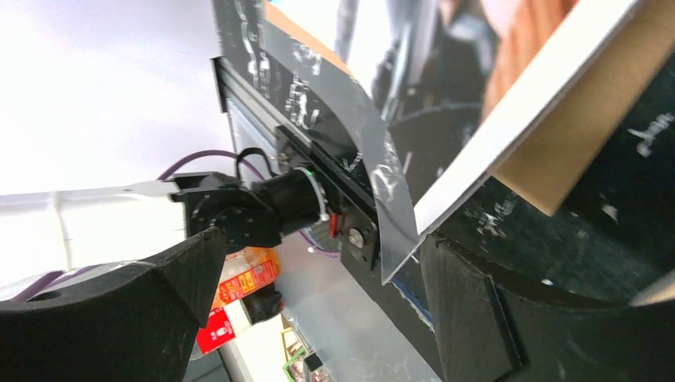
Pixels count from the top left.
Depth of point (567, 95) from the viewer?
13.7 centimetres

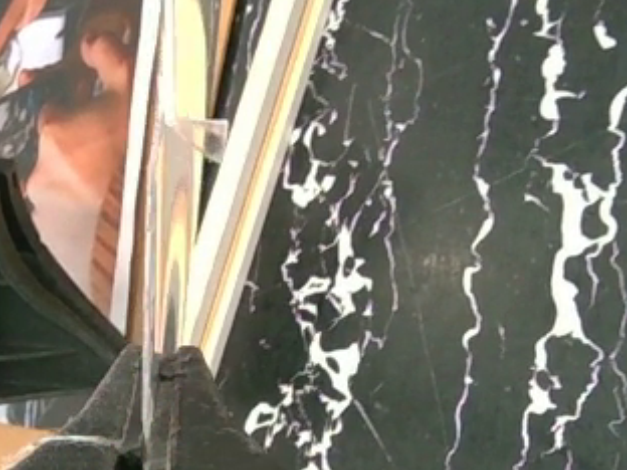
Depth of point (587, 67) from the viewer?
33.1 centimetres

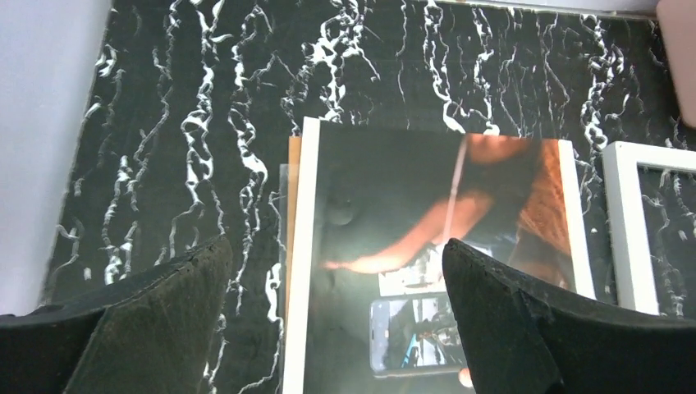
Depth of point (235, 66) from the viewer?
39.0 centimetres

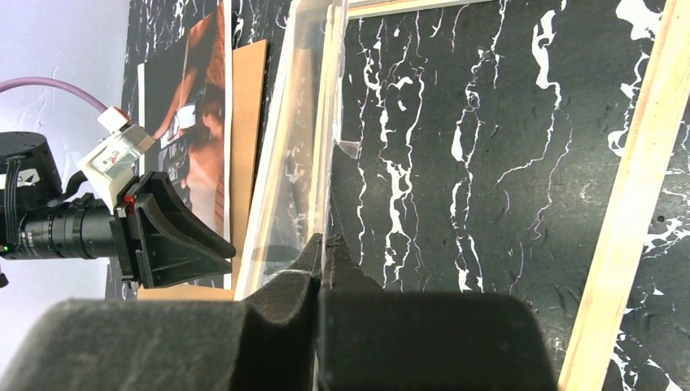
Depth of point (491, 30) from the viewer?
25.7 centimetres

